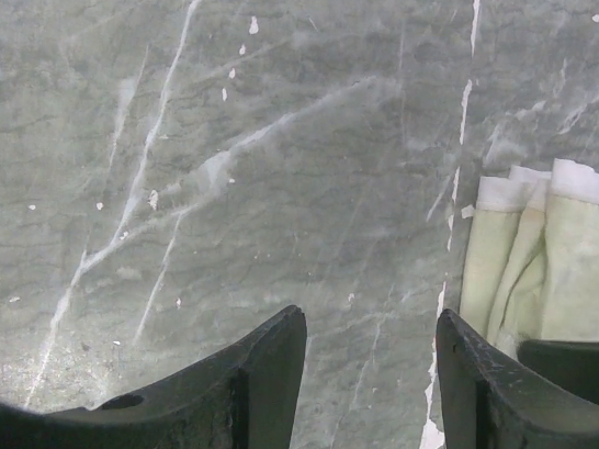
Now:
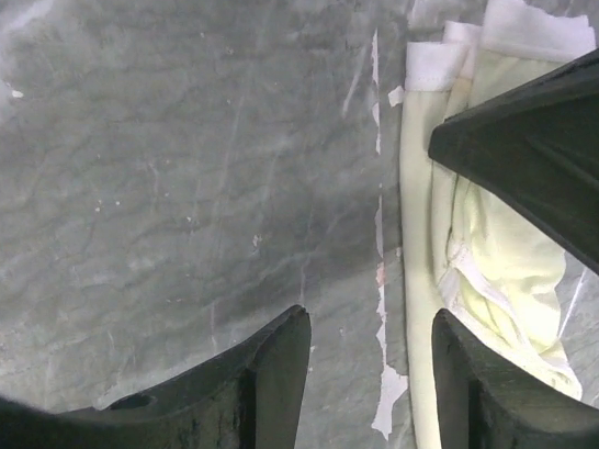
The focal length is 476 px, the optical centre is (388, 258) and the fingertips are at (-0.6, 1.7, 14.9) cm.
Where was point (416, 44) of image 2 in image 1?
[487, 178]
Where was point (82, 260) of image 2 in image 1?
[237, 289]
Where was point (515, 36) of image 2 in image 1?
[575, 186]
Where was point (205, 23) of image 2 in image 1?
[349, 151]
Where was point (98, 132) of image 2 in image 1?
[269, 208]
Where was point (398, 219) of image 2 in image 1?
[458, 300]
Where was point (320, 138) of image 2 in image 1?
[408, 233]
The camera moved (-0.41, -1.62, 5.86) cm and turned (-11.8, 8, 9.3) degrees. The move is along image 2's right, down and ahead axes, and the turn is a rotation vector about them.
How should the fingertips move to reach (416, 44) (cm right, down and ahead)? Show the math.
Same point in image 1: (487, 178)
Lens distortion: small, but there's too little parallax to triangulate reliably
Depth by eye ~ 16.7 cm
Right of the camera = (x - centre x) * depth / focal length = (416 - 388) * 16.7 / 476 = 1.0 cm
Down from the camera = (y - centre y) * depth / focal length = (44 - 258) * 16.7 / 476 = -7.5 cm
From the fingertips = (right, down, depth) - fingertips = (1.0, -7.5, 16.7) - (-0.6, 1.7, 14.9) = (1.6, -9.2, 1.8) cm
If I closed now, would that point be between the fingertips? no
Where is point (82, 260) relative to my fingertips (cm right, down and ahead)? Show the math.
Same point in image 1: (237, 289)
Lens distortion: small
With the camera's turn undone = (237, 289) rotated by (11.8, -8, -9.3) degrees = (159, 221)
Shift in x = 159 - 82 = 77 px
Pixels from centre = 159 - 388 = -229 px
Depth = (focal length * move right - pixels from centre * move ahead) / shift = (476 * (-0.41) - (-229) * 5.86) / 77 = (-195.16 - (-1341.94)) / 77 = 1146.78 / 77 = 14.9 cm
Right of the camera = (x - centre x) * depth / focal length = (82 - 388) * 14.9 / 476 = -9.6 cm
Down from the camera = (y - centre y) * depth / focal length = (260 - 258) * 14.9 / 476 = 0.1 cm
From the fingertips = (right, down, depth) - fingertips = (-9.6, 0.1, 14.9) - (-0.6, 1.7, 14.9) = (-9.0, -1.6, 0.0) cm
If I closed now, would that point be between the fingertips? no
